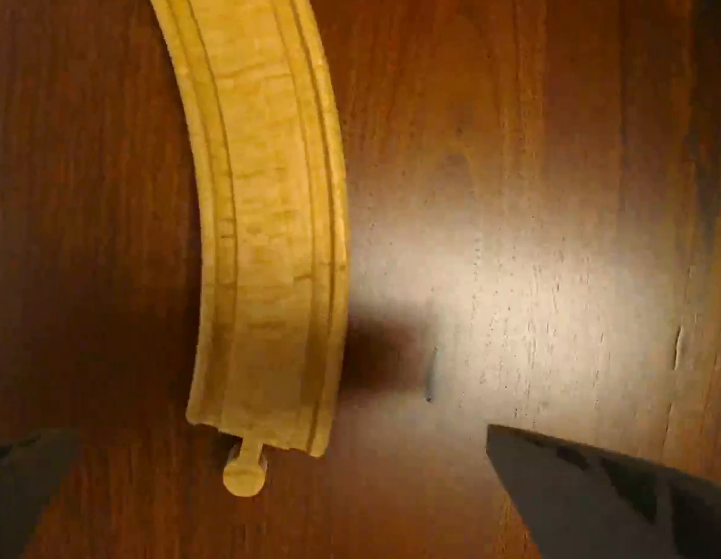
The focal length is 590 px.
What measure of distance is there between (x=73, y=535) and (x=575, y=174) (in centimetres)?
18.7

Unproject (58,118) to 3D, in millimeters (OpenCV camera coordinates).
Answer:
(-87, -47, 158)

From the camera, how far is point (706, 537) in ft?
0.237

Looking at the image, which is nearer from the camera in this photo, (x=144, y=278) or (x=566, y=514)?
(x=566, y=514)

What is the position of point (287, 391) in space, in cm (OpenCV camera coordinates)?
(-1.9, 3.1, 15.9)

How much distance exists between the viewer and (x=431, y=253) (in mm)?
171

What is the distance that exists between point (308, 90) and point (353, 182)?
1.14 inches

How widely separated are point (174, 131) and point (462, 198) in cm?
8.5

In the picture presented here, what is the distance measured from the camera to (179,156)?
16.2 cm

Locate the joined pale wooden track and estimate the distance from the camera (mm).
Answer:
(262, 154), 154 mm

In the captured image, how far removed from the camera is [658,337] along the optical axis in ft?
0.588

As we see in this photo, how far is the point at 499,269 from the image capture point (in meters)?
0.173

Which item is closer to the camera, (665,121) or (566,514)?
(566,514)

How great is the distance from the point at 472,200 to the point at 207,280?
0.079 metres

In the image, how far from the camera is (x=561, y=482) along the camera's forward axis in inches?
3.58

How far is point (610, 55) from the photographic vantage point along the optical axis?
6.76 inches

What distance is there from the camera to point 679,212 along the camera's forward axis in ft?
0.581

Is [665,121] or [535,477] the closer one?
[535,477]
